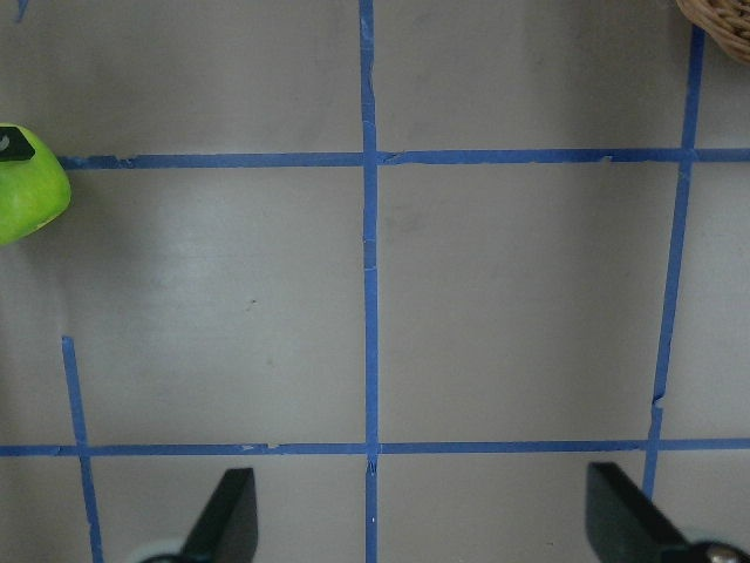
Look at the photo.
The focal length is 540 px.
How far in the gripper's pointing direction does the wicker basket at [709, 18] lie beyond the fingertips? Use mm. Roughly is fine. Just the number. 175
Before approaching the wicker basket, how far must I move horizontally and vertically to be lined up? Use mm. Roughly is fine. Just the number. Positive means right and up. (183, 198)
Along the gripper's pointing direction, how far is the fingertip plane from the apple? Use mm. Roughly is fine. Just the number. 209
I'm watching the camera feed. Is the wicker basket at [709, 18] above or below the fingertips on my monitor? above
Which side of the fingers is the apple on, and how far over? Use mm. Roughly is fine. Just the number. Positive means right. -240
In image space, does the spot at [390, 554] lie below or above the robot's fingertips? below
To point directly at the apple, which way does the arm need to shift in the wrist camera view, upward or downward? up
